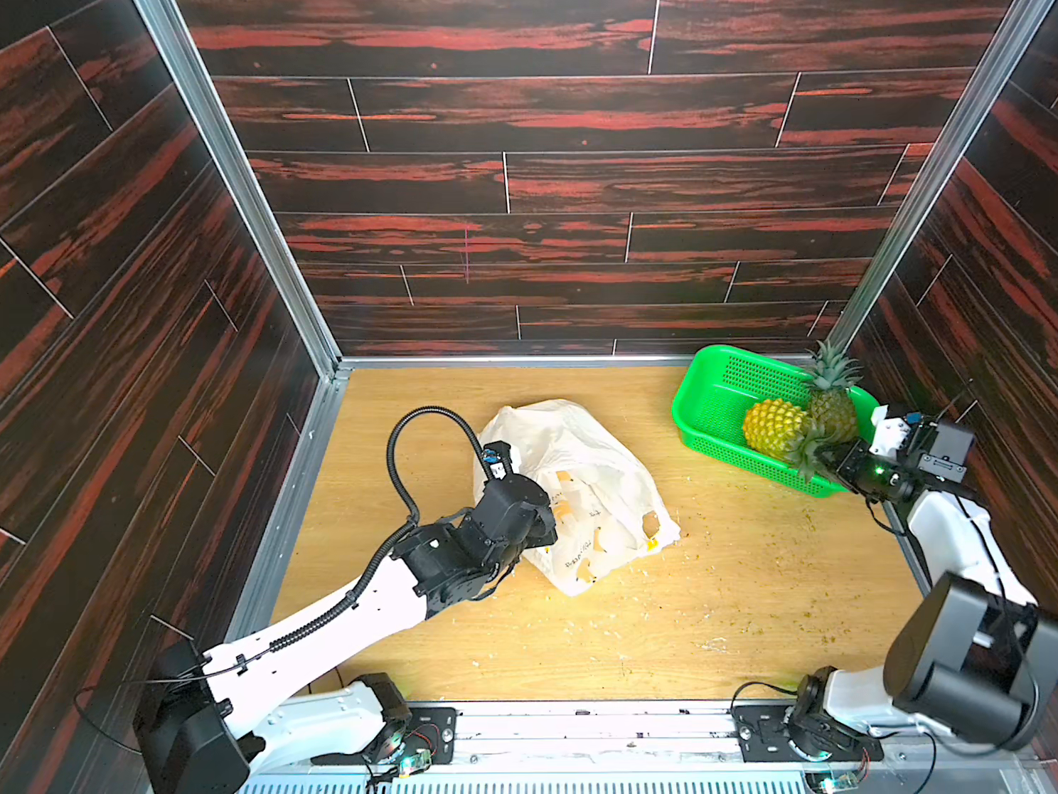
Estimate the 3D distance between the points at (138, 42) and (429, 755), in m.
1.054
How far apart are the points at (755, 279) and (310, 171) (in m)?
0.871
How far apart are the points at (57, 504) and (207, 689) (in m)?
0.352
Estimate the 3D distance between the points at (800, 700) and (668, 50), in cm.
91.7
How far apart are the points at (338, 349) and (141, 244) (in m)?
0.560
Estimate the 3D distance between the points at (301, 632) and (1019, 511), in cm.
93.5
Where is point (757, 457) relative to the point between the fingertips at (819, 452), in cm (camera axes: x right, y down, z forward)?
-7.2, 1.6, 8.0
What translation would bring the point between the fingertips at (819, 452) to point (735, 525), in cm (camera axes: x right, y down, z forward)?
-10.7, 14.3, 9.6
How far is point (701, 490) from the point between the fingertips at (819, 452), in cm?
23.1
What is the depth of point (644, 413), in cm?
114.0
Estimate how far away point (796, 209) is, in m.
0.960
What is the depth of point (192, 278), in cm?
80.3
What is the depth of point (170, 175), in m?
0.765
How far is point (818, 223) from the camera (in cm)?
96.5
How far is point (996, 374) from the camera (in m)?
0.782
